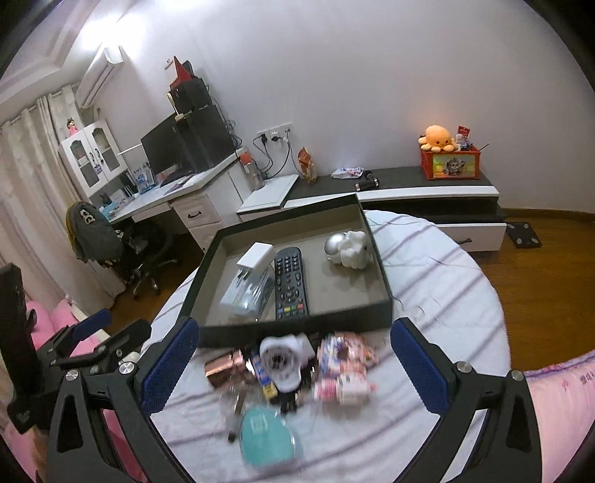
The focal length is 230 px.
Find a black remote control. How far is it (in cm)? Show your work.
Location: (290, 284)
Endpoints: (275, 284), (304, 282)
Size in the image = sqrt((304 - 275)^2 + (284 - 282)^2) = 29 px
Physical size: about 4.3 cm
Depth = focal length * physical size / size in the image = 230 * 4.3 / 29 = 34.1 cm
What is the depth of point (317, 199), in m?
1.192
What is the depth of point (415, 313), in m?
0.239
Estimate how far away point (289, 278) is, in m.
0.333
